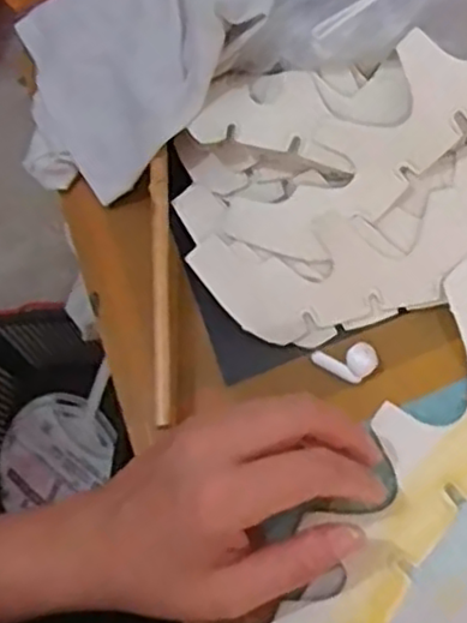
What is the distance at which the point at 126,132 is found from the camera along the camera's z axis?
0.43 metres

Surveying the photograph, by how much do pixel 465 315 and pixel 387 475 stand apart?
0.279 ft

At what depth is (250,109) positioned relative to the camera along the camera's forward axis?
1.305 ft

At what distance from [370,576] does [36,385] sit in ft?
2.79

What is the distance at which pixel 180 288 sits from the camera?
408 millimetres

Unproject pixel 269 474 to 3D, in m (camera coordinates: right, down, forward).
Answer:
(0.015, 0.063, 0.318)

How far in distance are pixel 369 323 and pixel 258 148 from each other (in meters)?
0.11

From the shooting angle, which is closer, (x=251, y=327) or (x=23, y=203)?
(x=251, y=327)

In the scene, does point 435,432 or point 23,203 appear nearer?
point 435,432

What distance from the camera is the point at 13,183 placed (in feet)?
4.61

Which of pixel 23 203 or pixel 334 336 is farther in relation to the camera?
pixel 23 203

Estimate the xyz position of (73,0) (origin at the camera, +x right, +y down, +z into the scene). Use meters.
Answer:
(-0.100, -0.194, 0.474)

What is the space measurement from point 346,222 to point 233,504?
0.508 ft

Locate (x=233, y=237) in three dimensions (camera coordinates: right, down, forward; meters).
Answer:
(0.000, -0.040, 0.406)

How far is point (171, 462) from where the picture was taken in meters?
0.33

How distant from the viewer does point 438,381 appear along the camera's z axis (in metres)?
0.39

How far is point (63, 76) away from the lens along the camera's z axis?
0.46m

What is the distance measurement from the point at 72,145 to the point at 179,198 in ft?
0.25

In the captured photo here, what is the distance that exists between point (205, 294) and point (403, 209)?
112 mm

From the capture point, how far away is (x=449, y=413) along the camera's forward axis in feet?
1.23

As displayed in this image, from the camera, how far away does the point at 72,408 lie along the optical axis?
1.10 m
